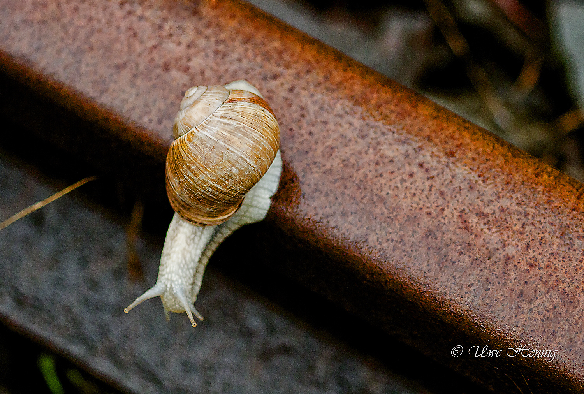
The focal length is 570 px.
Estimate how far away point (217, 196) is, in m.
0.160
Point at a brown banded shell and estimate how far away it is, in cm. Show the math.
Position in the image: (218, 152)
Edges: (191, 222), (243, 90)
Apparent size = √((243 − 191)² + (222 − 90)²) = 142 px
Physical size ≈ 4.0 cm
Distance from the camera = focal length × physical size ÷ apparent size = 570 × 4.0 ÷ 142 = 16.1 cm
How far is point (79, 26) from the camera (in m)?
0.191
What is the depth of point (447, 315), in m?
0.173
